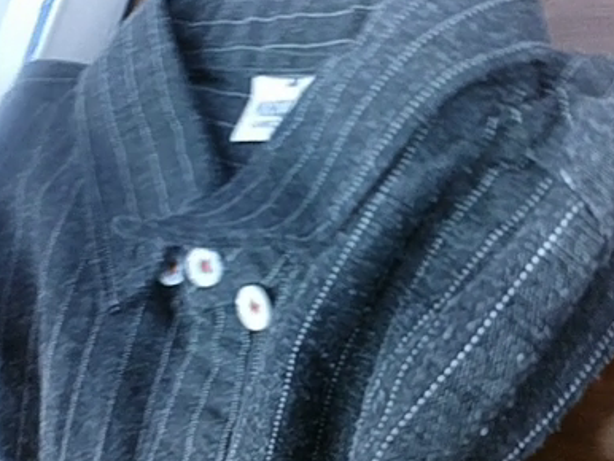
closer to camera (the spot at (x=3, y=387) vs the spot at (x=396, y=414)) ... The spot at (x=396, y=414).
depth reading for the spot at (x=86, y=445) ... 152 millimeters.
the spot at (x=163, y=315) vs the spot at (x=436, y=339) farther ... The spot at (x=163, y=315).
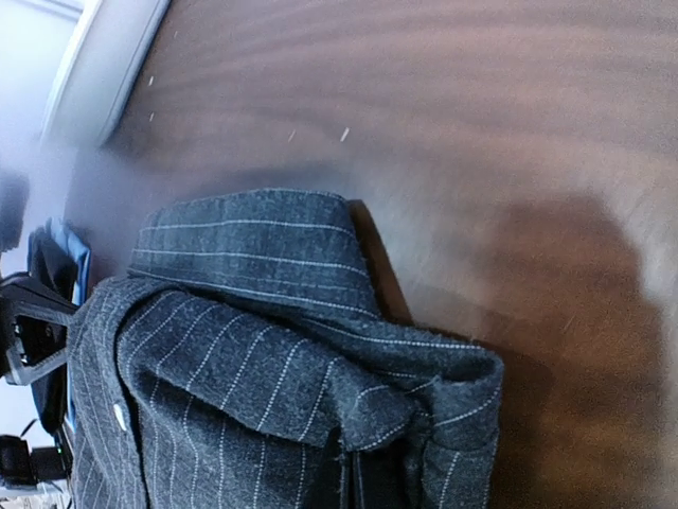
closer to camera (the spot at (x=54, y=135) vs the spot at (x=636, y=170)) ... The spot at (x=636, y=170).
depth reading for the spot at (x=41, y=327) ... 185 millimeters.
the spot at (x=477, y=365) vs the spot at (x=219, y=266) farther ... The spot at (x=219, y=266).
